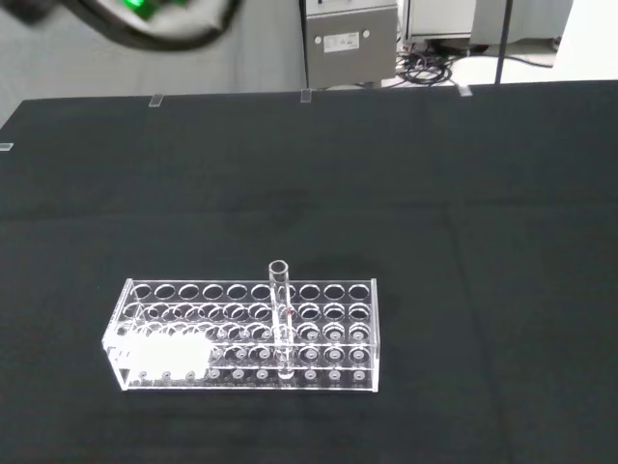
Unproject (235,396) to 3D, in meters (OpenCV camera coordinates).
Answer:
(-0.073, 0.157, 0.568)

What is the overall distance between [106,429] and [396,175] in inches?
19.54

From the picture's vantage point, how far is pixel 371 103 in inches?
39.07

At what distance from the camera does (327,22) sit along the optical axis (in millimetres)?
1935

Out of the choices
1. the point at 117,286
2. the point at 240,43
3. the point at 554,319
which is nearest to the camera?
the point at 554,319

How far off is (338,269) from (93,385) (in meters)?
0.291

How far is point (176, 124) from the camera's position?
96.3cm

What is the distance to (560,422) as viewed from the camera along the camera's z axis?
0.537 m

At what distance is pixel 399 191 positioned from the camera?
31.69 inches

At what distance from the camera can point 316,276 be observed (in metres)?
0.686

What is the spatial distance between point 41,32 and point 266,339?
1.204 m

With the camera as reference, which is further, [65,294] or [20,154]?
[20,154]

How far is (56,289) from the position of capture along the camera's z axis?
2.257ft

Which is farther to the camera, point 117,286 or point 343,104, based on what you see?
point 343,104

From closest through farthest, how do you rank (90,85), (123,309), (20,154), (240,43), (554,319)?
(123,309) < (554,319) < (20,154) < (90,85) < (240,43)

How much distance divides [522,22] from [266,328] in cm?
246.1

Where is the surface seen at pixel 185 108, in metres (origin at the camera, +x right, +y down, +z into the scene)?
(-0.213, -0.211, 1.001)

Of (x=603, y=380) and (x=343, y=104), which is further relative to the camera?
(x=343, y=104)

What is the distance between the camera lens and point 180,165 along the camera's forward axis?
87.3 cm

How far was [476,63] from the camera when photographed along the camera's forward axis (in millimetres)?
2629

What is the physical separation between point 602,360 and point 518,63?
2.265 m

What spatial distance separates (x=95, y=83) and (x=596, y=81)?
1.189 metres

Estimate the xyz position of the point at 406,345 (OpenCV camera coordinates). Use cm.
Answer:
(9.7, 11.6, 60.7)
